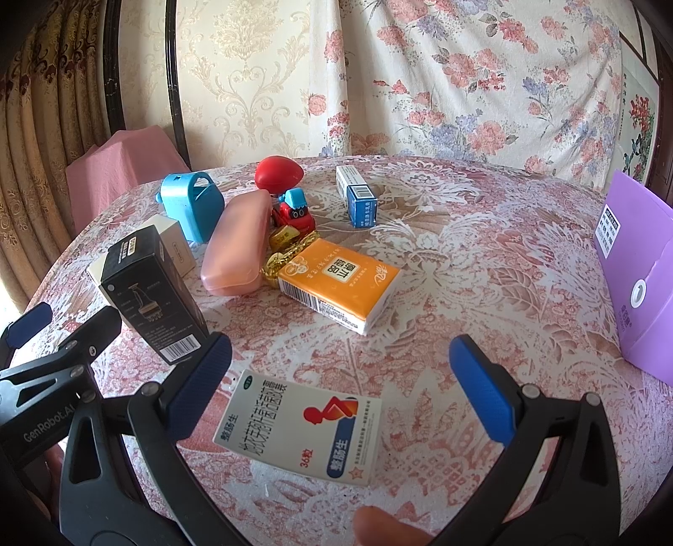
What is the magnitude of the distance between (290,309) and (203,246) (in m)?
0.137

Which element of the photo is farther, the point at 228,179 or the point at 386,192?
the point at 228,179

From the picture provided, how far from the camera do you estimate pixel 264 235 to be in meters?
0.226

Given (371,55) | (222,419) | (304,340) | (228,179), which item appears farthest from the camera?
(371,55)

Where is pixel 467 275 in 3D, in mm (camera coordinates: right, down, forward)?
(111, 13, 208)

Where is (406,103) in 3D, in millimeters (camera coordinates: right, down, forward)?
(175, -418, 577)

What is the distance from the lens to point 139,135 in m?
0.517

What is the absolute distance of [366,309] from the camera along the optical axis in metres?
0.156

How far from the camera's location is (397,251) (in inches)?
9.45

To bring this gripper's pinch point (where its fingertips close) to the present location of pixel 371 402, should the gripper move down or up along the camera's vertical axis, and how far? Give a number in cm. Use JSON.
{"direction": "down", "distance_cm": 2.3}

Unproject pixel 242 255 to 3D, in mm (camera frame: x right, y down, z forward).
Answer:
(-76, -5, 190)

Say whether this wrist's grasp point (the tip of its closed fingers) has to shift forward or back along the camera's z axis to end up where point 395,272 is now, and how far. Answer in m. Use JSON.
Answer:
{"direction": "forward", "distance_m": 0.050}

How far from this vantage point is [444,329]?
167 millimetres

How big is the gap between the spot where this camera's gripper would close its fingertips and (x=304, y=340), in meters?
0.049

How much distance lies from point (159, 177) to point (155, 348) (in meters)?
0.701

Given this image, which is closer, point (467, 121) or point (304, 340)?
point (304, 340)

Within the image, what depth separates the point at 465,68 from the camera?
19.47 inches

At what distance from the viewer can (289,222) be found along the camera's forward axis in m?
0.244

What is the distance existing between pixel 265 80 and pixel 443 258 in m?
0.727

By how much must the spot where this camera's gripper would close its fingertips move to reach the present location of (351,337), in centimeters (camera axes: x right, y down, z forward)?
(0.6, 1.5, 3.9)

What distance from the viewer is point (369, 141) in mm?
662

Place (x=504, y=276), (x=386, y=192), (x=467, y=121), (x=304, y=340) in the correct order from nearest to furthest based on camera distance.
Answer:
1. (x=304, y=340)
2. (x=504, y=276)
3. (x=386, y=192)
4. (x=467, y=121)

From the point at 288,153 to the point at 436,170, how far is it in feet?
1.681

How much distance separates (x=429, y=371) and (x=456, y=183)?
12.73 inches

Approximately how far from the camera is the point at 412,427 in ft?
0.386

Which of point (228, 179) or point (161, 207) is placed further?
point (228, 179)

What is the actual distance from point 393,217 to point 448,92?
53.4 cm
